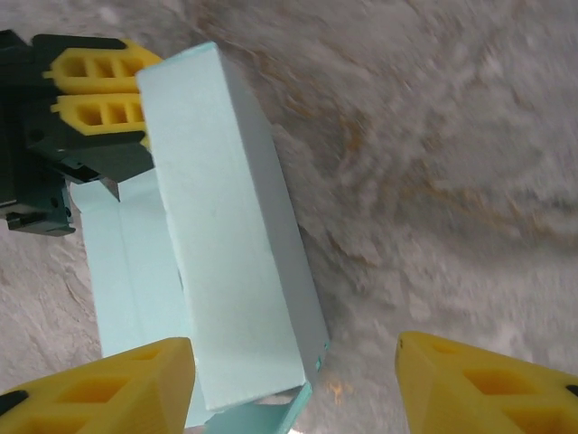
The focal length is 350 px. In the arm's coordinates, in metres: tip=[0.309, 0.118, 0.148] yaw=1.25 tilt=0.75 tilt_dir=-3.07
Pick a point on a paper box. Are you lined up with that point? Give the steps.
Paper box: pixel (226, 226)
Spot straight below the gripper: (368, 322)
Offset right in the image: about -0.037 m
Offset up in the image: about 0.042 m
Image right, in the arm's axes = (cos(yaw), sin(yaw)) = (cos(1.25), sin(1.25)) = (0.315, 0.949)
Image up, in the arm's axes = (-sin(yaw), cos(yaw)) = (-0.949, 0.315)
Move = offset right * image right + offset up * image up = -0.037 * (0.315, 0.949) + 0.042 * (-0.949, 0.315) = (-0.052, -0.022) m
Goal = tip + move = (0.309, 0.118) + (-0.052, -0.022) = (0.257, 0.096) m
Length of the move = sqrt((-0.052)^2 + (-0.022)^2) = 0.056 m
Lined up (within 0.02 m)? 0.056 >= 0.02, so no
